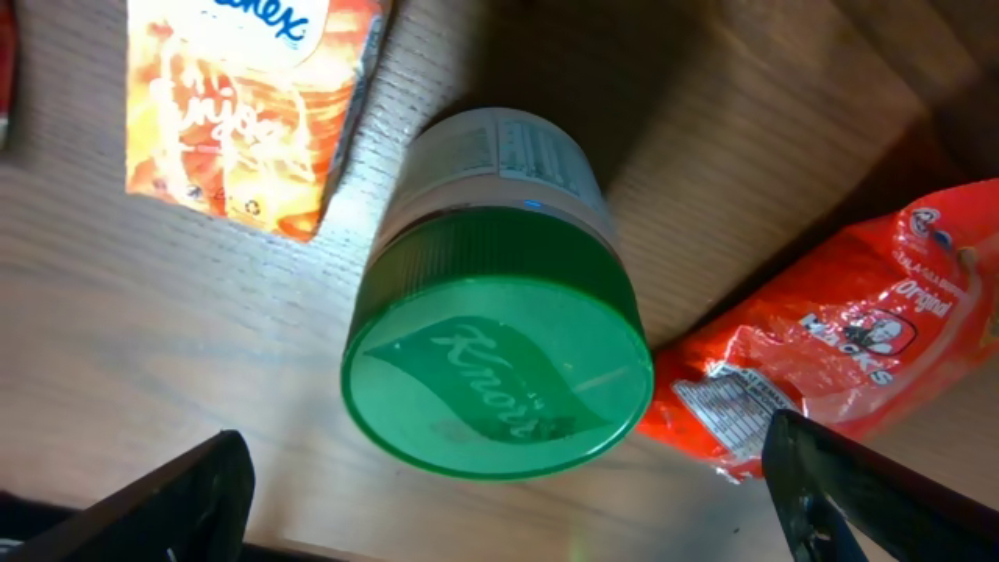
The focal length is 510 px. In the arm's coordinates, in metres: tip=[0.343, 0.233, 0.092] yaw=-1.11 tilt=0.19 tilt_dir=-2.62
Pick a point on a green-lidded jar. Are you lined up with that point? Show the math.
Green-lidded jar: at (497, 380)
Going straight down, the gripper lands at: (493, 401)
Error right in the picture ≈ 0.001 m
Error up in the picture ≈ 0.006 m
Picture right, in the arm's axes = (cos(yaw), sin(yaw)) = (cos(-1.11), sin(-1.11)) = (0.445, -0.896)
Picture up, in the arm's axes = (-sin(yaw), cos(yaw)) = (0.896, 0.445)
Move = error right · picture right + error up · picture up = 0.001 · (0.445, -0.896) + 0.006 · (0.896, 0.445) = (0.006, 0.002) m
Goal = tip + move = (0.343, 0.233) + (0.006, 0.002) = (0.349, 0.235) m
Length of the move = √(0.006² + 0.002²) = 0.006 m
Lined up (within 0.02 m)? 0.006 < 0.02, so yes
